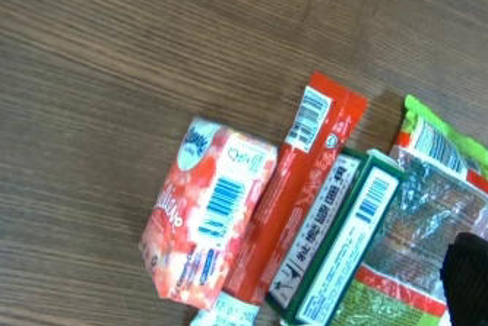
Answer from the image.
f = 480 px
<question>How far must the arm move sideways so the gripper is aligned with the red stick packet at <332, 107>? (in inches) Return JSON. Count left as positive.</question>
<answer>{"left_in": -2.6}</answer>
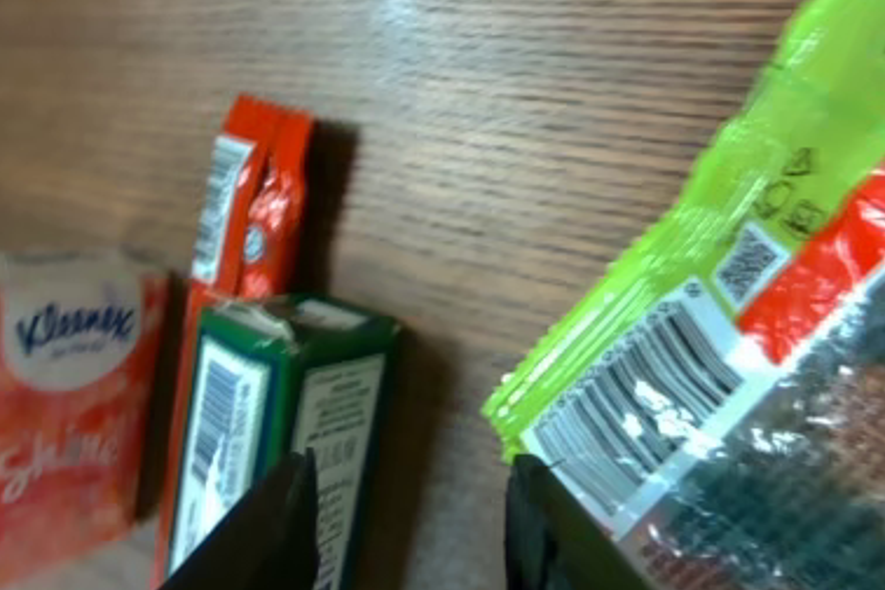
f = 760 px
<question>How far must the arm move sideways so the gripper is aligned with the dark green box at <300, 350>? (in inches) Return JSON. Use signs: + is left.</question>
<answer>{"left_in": 0.7}</answer>
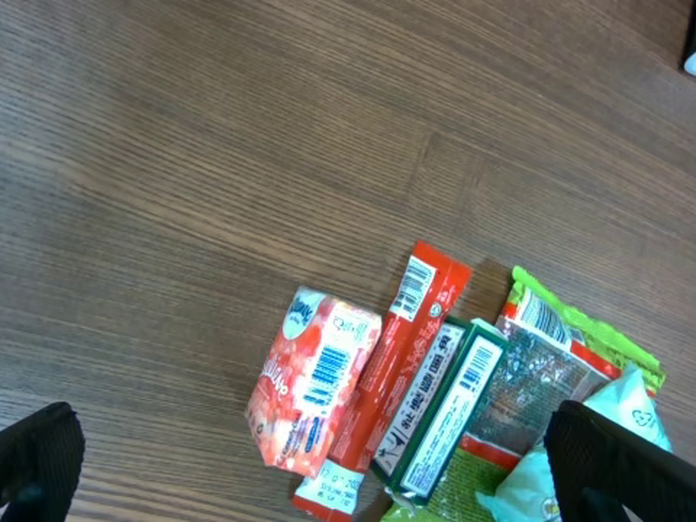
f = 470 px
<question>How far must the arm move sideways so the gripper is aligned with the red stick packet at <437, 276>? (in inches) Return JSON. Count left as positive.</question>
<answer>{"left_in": -2.6}</answer>
